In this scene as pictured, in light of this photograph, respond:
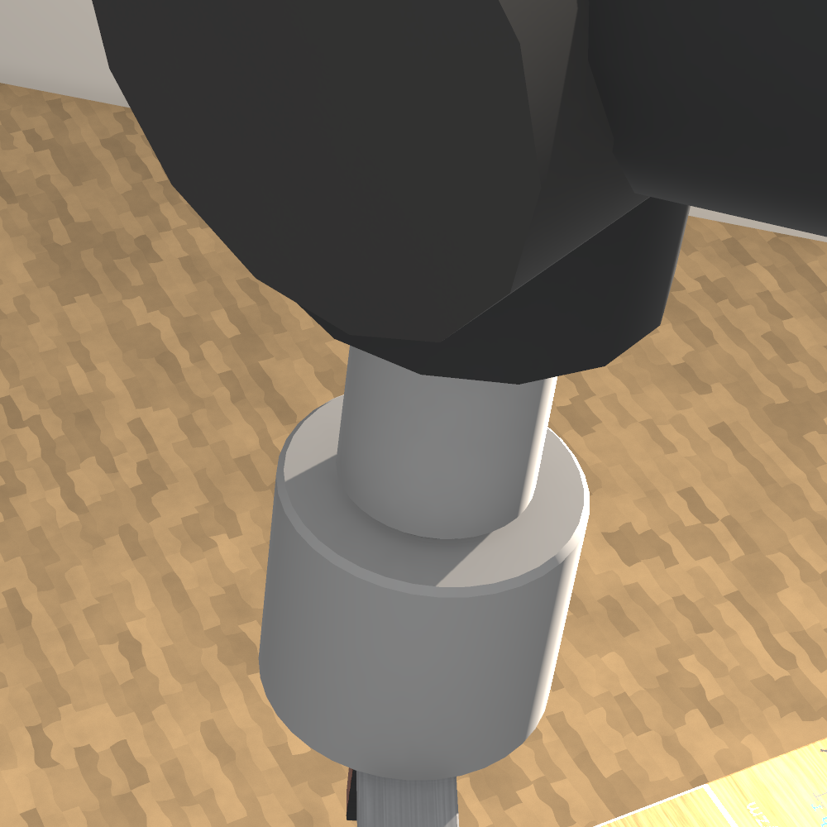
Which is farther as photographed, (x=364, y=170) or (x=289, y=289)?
(x=289, y=289)

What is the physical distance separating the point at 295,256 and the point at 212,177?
0.022 metres

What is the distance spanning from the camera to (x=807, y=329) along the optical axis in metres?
2.628

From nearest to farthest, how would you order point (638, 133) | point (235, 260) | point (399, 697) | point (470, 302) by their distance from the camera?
point (638, 133)
point (470, 302)
point (399, 697)
point (235, 260)

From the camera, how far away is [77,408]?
2.527 metres

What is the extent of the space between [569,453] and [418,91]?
15.9cm

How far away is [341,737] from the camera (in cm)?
48.3

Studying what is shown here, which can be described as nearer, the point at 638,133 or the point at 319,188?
the point at 638,133

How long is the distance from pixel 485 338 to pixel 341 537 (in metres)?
0.076

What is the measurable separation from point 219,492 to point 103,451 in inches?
5.83

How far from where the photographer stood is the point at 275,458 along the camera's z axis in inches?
96.90

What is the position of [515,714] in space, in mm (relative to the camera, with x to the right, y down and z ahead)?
(22, 66, 487)

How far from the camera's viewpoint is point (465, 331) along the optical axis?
0.398 m

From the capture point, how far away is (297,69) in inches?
14.14

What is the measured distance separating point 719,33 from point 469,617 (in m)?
0.175

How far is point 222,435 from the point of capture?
2491 millimetres

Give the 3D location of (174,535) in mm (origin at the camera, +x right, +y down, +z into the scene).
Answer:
(-253, 129, 2370)

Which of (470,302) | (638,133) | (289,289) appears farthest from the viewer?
(289,289)

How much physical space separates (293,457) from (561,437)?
6.628 feet

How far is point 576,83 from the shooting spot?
33.1cm

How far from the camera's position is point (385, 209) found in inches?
14.22

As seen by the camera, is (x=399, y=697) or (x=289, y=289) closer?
(x=289, y=289)

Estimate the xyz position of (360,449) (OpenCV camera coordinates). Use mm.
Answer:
(-11, 7, 452)
